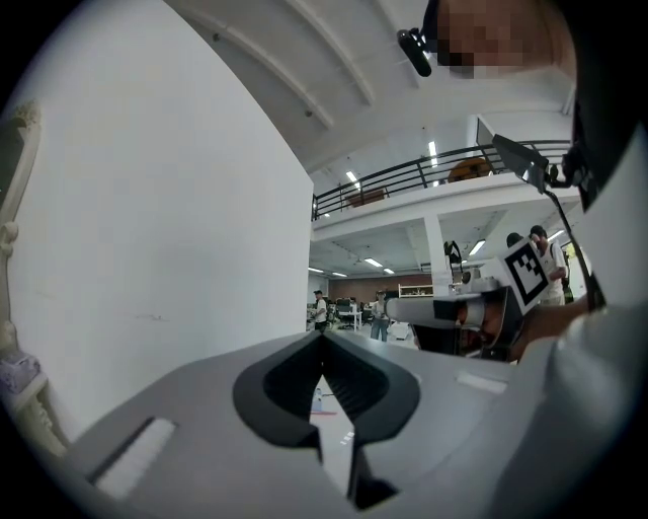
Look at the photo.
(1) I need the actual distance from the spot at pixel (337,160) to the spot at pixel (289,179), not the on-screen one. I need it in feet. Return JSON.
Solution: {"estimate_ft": 18.2}
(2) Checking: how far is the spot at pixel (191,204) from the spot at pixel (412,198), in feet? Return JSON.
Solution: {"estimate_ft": 8.9}
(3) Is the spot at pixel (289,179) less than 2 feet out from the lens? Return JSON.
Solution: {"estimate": false}
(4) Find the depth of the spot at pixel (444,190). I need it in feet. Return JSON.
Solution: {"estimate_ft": 6.2}
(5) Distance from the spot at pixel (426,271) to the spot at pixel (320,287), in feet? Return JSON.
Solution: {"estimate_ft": 14.4}
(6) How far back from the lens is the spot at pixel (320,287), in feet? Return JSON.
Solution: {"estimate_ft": 20.7}
